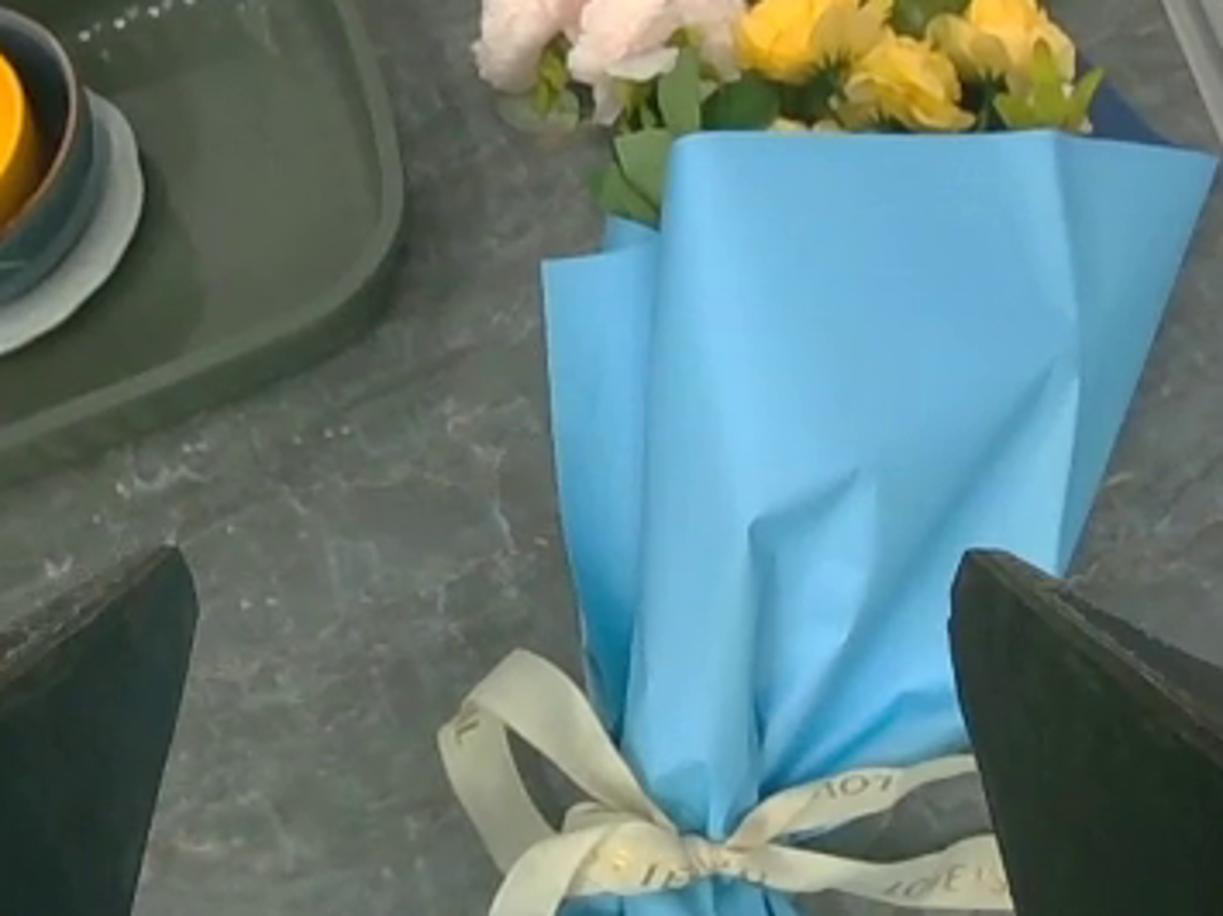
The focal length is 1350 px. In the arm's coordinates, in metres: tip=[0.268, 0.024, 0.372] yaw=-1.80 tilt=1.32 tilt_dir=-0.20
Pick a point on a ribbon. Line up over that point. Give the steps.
Ribbon: pixel (614, 848)
Spot straight below the gripper: (688, 873)
Gap right in the image ≈ -0.022 m
Gap up in the image ≈ 0.006 m
Image right, in the arm's axes = (cos(yaw), sin(yaw)) = (cos(-1.80), sin(-1.80)) = (-0.227, -0.974)
Image up, in the arm's axes = (-sin(yaw), cos(yaw)) = (0.974, -0.227)
Move = gap right · image right + gap up · image up = -0.022 · (-0.227, -0.974) + 0.006 · (0.974, -0.227) = (0.011, 0.020) m
New position = tip + move = (0.268, 0.024) + (0.011, 0.020) = (0.279, 0.044) m
Distance to move = √(0.011² + 0.020²) = 0.023 m
Lined up before the move (within 0.02 m)? 0.023 ≥ 0.02, so no
